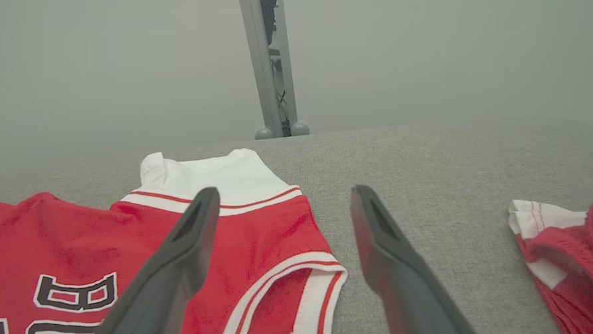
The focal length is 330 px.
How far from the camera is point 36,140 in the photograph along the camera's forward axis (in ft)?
2.286

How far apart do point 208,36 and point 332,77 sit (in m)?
0.248

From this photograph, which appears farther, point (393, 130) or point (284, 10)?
point (284, 10)

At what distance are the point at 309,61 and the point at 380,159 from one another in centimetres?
36.8

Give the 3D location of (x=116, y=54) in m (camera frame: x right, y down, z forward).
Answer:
(-0.347, -0.219, 0.610)

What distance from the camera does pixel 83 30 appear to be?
23.07 inches

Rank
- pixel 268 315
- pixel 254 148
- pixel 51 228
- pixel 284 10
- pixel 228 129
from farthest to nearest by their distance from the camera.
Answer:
pixel 228 129 > pixel 284 10 > pixel 254 148 > pixel 51 228 > pixel 268 315

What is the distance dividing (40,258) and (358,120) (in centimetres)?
58.2

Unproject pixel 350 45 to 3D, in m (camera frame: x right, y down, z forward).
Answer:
(0.098, -0.227, 0.611)

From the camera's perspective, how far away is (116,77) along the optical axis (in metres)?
0.632

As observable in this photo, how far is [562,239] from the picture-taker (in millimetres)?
179

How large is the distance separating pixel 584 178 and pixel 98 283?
1.246 feet

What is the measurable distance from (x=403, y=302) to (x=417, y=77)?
0.637 metres

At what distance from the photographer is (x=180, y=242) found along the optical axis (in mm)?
82

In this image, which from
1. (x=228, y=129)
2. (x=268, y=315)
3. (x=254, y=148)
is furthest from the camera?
(x=228, y=129)

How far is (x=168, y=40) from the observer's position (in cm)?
60.0

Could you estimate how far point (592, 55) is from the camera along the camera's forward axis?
0.605 metres

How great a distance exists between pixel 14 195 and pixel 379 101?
0.603 metres

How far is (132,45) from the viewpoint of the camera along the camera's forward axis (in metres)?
0.602

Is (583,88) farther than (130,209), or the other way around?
(583,88)

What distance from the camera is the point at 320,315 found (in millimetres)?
182

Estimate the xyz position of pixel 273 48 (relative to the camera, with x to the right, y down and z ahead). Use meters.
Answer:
(-0.046, -0.227, 0.619)

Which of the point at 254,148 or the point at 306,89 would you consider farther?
the point at 306,89
